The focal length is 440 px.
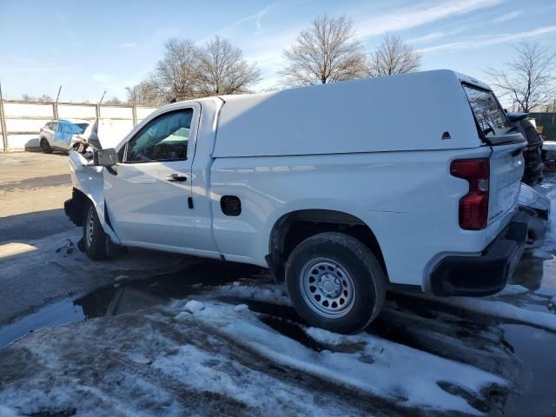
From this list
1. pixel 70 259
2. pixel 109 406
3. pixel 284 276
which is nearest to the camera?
pixel 109 406

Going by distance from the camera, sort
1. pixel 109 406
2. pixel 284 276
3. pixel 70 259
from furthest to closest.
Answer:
pixel 70 259
pixel 284 276
pixel 109 406

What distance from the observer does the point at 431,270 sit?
3.13m

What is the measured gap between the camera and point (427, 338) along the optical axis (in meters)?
3.57

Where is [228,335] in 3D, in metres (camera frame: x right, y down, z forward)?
(-0.40, 1.04, 3.58)

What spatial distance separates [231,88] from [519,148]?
43.6m

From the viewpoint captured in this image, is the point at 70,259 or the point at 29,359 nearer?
the point at 29,359

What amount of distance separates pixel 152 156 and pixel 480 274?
11.2 feet

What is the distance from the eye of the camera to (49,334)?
3.67 m

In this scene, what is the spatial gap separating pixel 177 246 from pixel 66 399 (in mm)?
2149

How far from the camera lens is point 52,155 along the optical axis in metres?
21.2

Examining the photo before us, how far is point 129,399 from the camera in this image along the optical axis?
2752mm

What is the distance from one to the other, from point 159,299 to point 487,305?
3.25 metres

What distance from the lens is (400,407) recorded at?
8.77 feet

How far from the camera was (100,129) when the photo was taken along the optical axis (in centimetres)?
573

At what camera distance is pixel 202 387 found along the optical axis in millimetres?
2867

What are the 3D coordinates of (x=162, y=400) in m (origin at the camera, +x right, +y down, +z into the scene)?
(-0.72, 1.19, 2.72)

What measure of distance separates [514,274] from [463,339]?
6.72 ft

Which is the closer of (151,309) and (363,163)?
(363,163)

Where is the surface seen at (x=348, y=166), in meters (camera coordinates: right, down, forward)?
(0.54, -0.32, 3.32)

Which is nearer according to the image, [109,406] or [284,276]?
[109,406]

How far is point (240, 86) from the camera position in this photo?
1793 inches

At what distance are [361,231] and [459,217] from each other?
2.95ft
